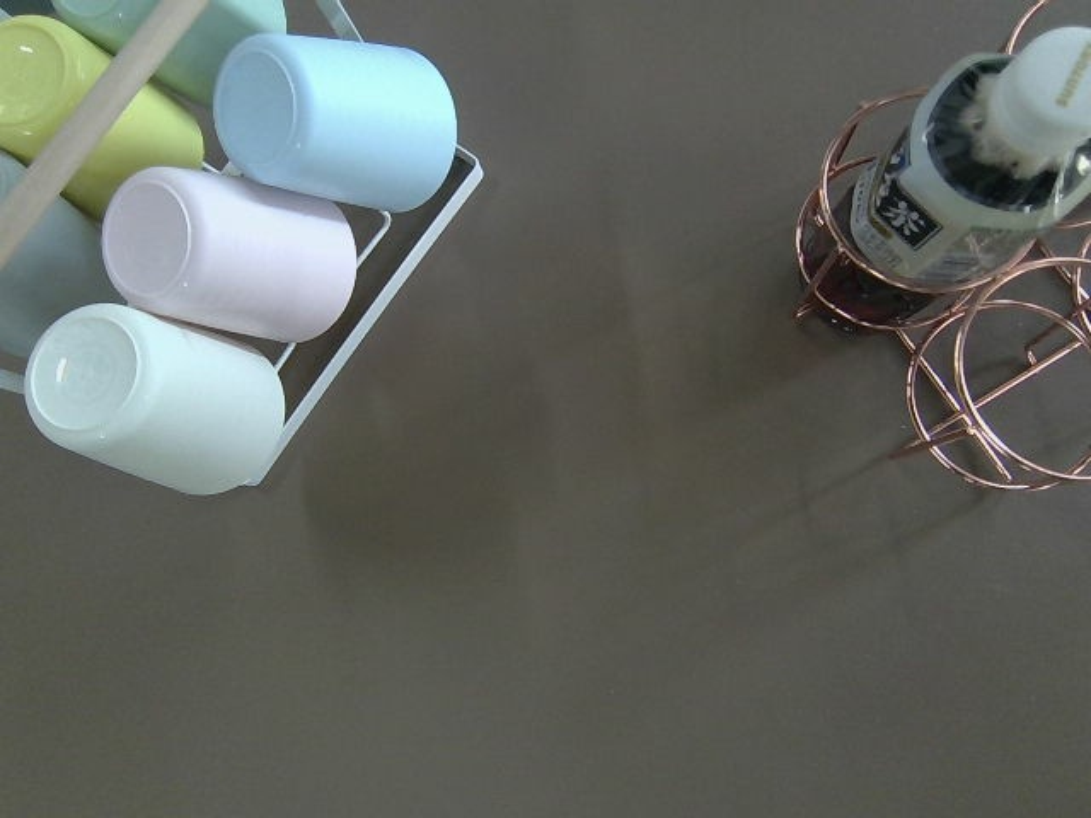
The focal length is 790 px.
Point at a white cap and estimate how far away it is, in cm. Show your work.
Location: (1040, 101)
Opposite edges: (1038, 38), (1038, 155)
Apparent size = 155 - 38 = 117 px
True size ~ 3.2 cm
Depth = focal length * true size / apparent size = 790 * 3.2 / 117 = 21.6 cm
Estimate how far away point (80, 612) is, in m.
0.456
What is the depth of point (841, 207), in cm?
34.7
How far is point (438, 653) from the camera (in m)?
0.426
